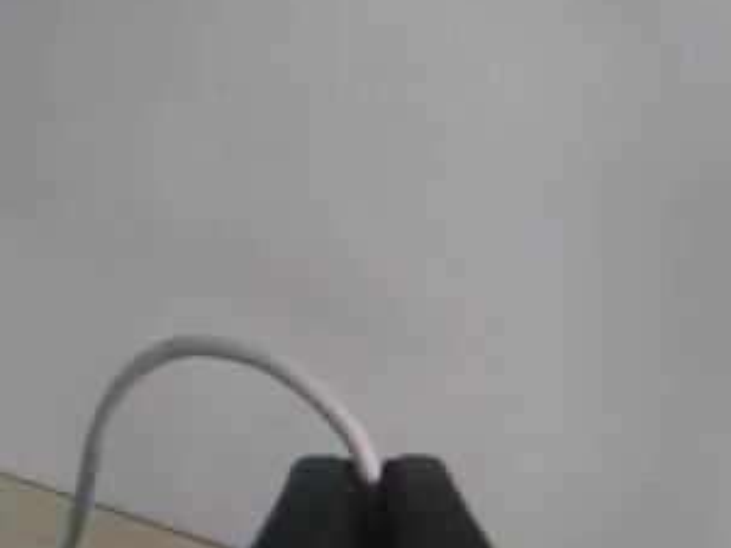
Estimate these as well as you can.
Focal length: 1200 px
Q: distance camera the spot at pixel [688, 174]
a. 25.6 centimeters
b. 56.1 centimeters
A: b
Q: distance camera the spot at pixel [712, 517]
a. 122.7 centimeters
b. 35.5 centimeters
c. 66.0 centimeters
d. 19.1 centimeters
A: c
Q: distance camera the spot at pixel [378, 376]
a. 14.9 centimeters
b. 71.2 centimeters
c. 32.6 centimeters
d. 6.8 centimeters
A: b
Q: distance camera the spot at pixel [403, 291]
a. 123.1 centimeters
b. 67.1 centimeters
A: b
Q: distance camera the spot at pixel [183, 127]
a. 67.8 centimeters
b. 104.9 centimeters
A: a
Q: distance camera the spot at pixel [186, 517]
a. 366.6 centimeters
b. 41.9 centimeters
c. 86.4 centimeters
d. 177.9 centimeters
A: c
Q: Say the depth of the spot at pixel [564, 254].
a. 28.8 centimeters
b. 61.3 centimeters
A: b
